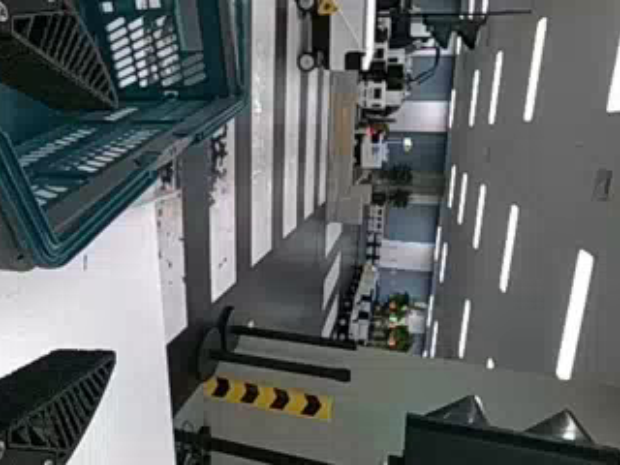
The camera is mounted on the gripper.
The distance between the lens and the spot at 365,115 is 1001 centimeters.
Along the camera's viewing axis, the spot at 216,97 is 41 centimeters out.
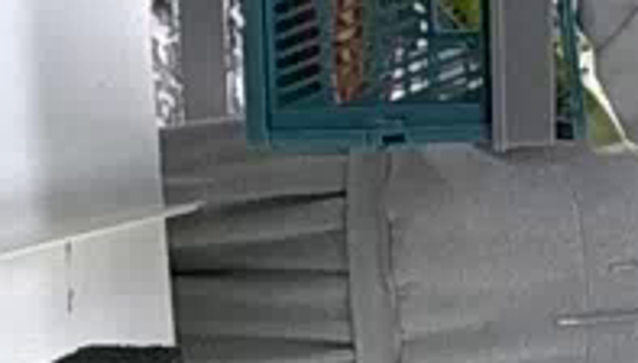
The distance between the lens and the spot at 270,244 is 80 centimeters.
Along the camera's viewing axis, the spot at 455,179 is 72 centimeters out.
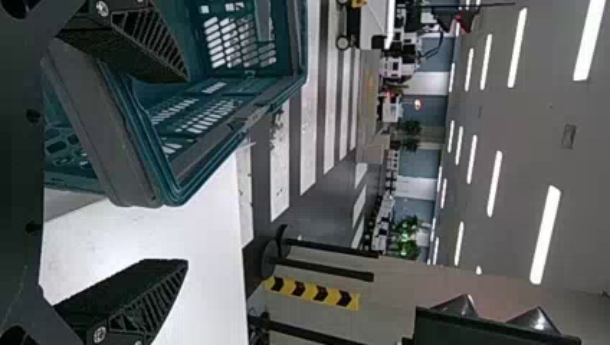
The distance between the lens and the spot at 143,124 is 18 centimeters.
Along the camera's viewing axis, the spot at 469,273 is 281 centimeters out.
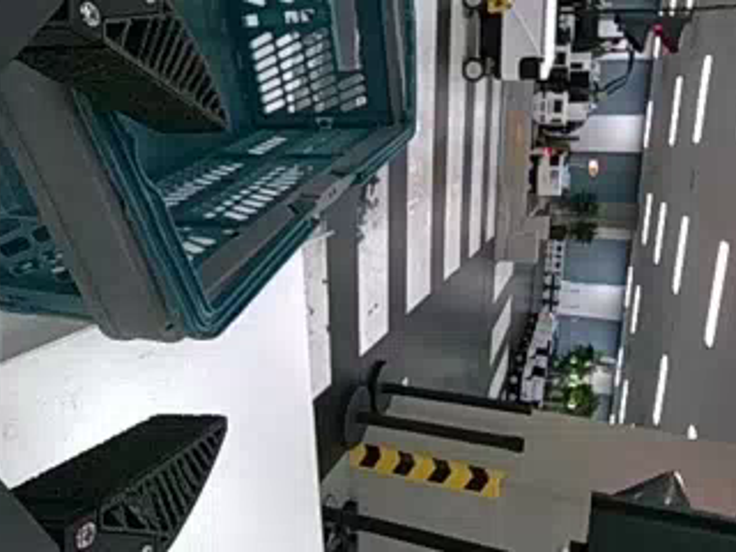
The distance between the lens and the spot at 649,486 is 164 centimeters.
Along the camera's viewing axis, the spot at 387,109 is 40 centimeters out.
